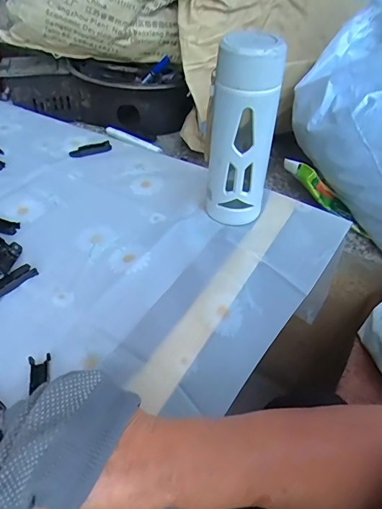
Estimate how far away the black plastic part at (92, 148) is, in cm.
64.2
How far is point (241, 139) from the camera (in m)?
0.443
